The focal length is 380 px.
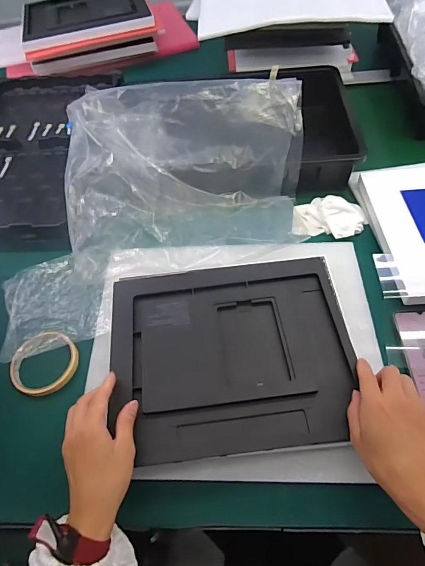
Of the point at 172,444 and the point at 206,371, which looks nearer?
the point at 172,444

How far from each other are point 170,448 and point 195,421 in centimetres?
4.2

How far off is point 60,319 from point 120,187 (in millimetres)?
225

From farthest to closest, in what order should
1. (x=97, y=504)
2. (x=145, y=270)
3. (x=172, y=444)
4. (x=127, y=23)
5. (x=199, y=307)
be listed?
(x=127, y=23) → (x=145, y=270) → (x=199, y=307) → (x=172, y=444) → (x=97, y=504)

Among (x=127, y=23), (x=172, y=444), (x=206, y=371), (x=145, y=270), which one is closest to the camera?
(x=172, y=444)

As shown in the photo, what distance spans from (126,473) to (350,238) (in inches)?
17.39

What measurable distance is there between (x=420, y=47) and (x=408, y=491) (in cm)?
72.9

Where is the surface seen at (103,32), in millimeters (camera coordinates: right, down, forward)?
(-249, -574, 868)

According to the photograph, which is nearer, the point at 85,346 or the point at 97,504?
the point at 97,504

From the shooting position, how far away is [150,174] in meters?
0.610

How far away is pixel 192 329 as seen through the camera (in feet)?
1.596

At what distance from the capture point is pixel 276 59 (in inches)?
29.94

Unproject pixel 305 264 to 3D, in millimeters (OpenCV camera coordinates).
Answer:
(130, -26, 531)

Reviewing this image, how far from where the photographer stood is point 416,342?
0.486 metres

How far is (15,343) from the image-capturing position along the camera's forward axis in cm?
51.7

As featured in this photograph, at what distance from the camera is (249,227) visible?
1.924ft

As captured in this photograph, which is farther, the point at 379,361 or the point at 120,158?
the point at 120,158

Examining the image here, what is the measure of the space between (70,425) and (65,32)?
2.856 feet

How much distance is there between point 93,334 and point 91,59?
741 millimetres

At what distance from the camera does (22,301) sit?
1.853 ft

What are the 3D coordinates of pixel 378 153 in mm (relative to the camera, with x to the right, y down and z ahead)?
(339, -265, 782)

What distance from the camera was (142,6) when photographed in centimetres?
87.8

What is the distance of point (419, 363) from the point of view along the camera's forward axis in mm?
472
